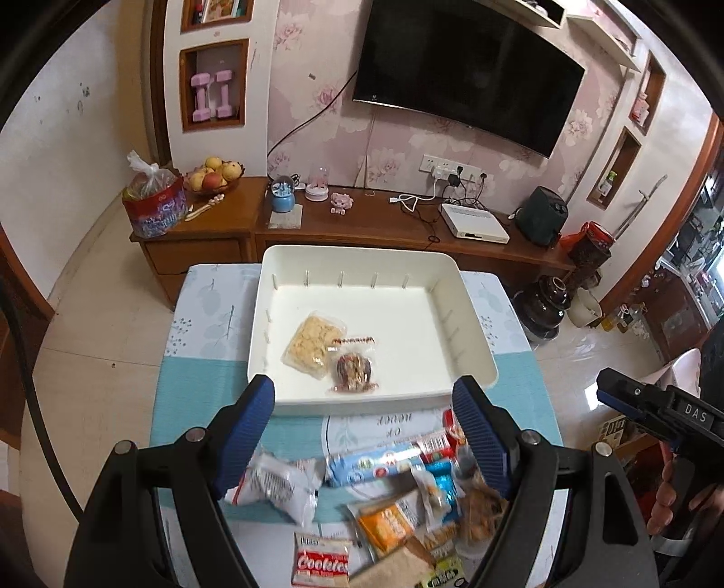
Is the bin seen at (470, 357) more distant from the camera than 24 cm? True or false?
true

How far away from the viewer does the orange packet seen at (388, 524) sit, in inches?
The depth is 9.3 in.

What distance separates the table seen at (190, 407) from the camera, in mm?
Its depth is about 323 mm.

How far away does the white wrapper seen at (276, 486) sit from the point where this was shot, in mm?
It's roughly 247 mm from the lens.

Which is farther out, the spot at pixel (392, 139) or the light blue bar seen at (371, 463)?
The spot at pixel (392, 139) is the more distant one.

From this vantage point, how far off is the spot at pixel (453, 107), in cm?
It's roughly 92.9 cm from the lens.

